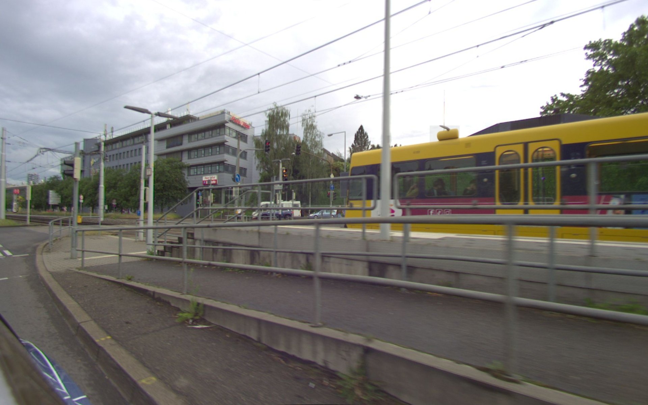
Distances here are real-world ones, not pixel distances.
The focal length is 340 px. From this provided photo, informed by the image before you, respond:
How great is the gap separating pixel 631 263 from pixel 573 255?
1.28 feet

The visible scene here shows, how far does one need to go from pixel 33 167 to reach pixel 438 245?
45.0 metres

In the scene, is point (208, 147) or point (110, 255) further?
point (208, 147)

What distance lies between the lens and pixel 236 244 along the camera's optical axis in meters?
6.68

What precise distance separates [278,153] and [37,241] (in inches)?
1654

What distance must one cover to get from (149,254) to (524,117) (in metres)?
10.7

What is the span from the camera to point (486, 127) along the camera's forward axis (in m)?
9.39

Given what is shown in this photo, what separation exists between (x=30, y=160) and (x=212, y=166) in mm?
31762

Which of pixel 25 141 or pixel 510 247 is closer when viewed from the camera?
pixel 510 247

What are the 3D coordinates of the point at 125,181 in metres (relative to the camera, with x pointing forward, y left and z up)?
(63.09, 36.19, 3.67)

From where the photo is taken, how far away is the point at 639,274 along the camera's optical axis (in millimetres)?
2797

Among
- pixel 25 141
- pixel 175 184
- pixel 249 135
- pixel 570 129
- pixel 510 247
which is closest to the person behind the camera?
pixel 510 247

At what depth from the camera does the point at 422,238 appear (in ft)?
16.7

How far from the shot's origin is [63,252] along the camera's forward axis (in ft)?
35.3

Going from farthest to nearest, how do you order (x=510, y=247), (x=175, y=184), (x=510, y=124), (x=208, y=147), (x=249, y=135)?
(x=249, y=135) > (x=208, y=147) > (x=175, y=184) > (x=510, y=124) > (x=510, y=247)

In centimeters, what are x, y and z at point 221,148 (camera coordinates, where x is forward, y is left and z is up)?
(6485, 1879, 988)

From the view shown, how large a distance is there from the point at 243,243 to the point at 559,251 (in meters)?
5.03

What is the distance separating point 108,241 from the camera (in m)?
13.9

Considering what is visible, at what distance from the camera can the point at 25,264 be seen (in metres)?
8.86

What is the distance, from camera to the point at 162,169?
5675cm

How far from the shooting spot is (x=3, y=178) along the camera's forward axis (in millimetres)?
31937

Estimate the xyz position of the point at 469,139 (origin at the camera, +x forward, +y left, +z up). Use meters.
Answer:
(9.33, -4.19, 1.67)

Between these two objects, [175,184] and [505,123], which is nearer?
[505,123]
